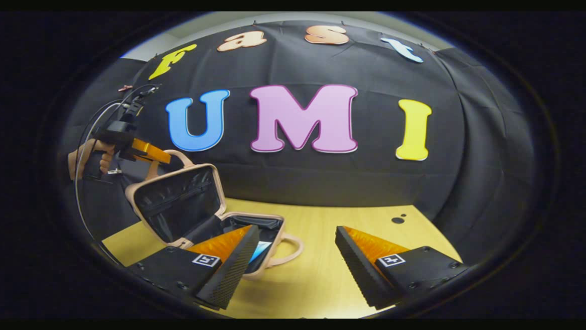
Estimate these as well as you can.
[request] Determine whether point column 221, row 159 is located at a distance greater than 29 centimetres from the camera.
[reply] yes
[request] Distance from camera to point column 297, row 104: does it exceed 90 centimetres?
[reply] no
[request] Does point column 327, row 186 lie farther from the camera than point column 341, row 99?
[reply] yes
